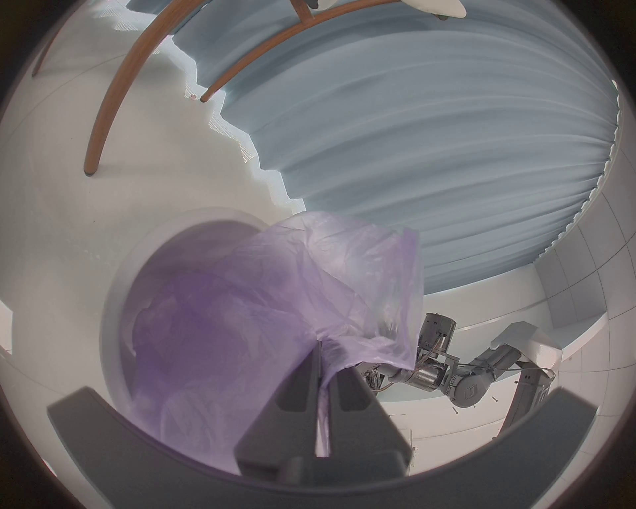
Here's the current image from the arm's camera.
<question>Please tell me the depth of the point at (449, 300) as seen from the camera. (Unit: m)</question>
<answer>2.057 m</answer>
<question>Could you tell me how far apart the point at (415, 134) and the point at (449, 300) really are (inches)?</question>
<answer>96.4 in</answer>
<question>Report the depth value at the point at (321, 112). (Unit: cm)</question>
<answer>45.4 cm</answer>
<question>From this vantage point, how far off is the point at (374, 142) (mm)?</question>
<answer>551 mm</answer>
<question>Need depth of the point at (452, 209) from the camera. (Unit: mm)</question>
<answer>806 mm</answer>
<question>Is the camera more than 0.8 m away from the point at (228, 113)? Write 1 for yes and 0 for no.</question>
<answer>0</answer>
